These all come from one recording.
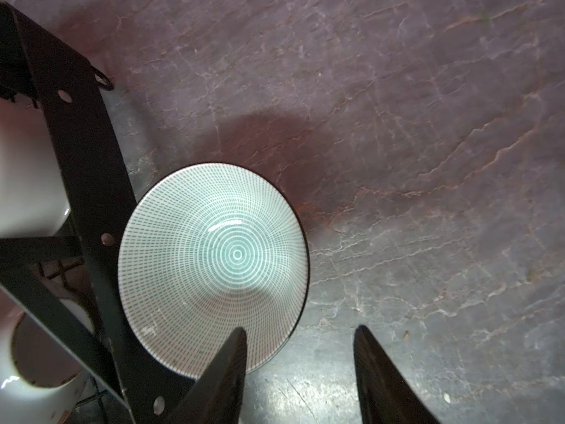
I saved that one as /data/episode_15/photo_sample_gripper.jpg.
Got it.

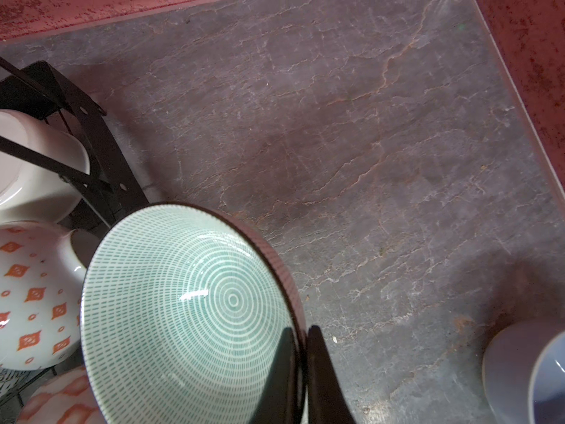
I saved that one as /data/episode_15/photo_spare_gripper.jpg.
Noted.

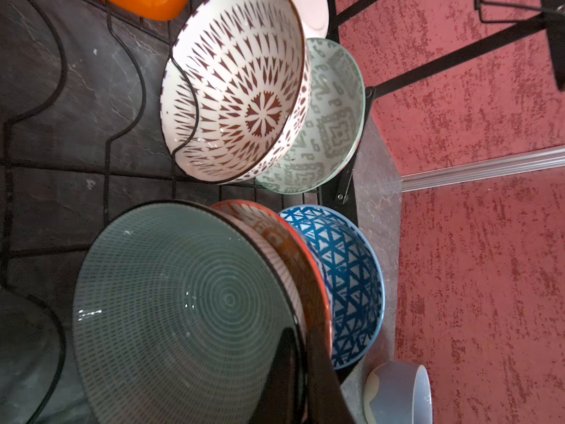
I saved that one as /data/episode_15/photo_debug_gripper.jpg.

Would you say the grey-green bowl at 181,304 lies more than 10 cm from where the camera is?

yes

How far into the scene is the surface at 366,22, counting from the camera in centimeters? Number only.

41.3

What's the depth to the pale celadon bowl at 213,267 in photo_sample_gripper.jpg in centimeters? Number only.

17.5

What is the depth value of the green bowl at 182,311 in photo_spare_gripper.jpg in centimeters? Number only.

14.2

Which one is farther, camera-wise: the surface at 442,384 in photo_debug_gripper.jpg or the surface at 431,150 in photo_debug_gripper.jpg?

surface at 431,150 in photo_debug_gripper.jpg

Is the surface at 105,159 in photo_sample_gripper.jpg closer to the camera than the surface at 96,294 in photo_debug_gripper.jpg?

no

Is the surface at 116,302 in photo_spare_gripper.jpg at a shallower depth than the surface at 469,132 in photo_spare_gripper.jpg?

yes

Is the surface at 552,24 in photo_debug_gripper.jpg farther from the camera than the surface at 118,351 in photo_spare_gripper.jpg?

yes

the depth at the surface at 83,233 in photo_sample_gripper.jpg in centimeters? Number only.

14.0

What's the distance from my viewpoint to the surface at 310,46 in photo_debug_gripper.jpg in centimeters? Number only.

17.5

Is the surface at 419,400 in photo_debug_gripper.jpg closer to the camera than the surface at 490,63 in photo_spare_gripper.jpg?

no

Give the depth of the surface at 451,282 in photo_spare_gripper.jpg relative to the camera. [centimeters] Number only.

24.1

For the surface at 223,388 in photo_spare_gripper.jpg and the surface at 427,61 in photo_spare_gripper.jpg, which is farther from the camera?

surface at 427,61 in photo_spare_gripper.jpg

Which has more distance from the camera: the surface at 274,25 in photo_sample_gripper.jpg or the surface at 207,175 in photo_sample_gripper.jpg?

surface at 274,25 in photo_sample_gripper.jpg

